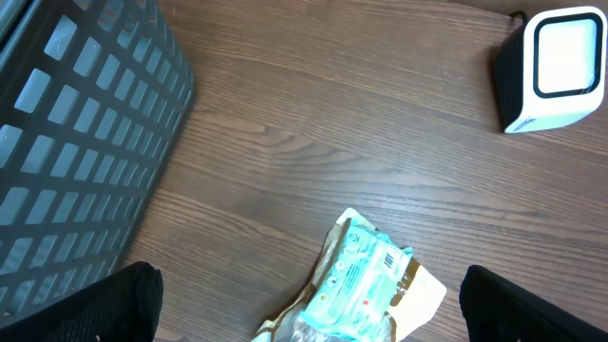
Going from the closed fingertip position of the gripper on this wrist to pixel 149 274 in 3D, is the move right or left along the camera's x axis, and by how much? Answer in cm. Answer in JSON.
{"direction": "left", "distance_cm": 4.6}

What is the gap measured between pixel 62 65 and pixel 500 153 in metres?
0.46

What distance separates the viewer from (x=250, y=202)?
1.325 ft

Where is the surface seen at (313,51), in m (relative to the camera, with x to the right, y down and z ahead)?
(0.012, -0.169, 0.434)

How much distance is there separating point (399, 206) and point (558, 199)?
201 mm

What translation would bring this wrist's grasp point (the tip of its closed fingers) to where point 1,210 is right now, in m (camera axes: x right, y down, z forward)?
(-0.187, -0.010, 0.093)

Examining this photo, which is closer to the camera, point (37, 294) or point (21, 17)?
point (21, 17)

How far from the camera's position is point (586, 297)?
0.37 m

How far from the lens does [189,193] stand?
0.41 m

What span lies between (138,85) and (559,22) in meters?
0.44

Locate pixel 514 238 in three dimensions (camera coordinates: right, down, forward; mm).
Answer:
(261, 83, 382)

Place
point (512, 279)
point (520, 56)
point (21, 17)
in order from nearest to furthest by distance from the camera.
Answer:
point (21, 17) < point (520, 56) < point (512, 279)

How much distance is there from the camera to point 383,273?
0.34 metres

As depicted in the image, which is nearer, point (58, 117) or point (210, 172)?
point (58, 117)

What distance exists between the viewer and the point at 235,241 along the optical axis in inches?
15.62

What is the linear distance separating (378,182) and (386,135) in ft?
0.21

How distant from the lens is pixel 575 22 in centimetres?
33.3

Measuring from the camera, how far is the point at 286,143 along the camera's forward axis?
41.4 cm

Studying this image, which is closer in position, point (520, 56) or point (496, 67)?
point (520, 56)

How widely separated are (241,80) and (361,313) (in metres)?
0.33

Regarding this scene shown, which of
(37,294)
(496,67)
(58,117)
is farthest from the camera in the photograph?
(496,67)

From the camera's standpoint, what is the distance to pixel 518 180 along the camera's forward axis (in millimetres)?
393

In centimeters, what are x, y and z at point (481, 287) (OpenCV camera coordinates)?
(4.9, 3.2, 8.5)

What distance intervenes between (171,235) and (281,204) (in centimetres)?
15.0

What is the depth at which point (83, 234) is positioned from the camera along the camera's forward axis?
0.899ft

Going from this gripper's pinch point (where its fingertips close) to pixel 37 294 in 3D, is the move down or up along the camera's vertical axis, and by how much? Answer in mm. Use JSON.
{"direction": "down", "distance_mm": 65}

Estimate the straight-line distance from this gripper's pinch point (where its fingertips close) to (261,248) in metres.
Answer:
0.31
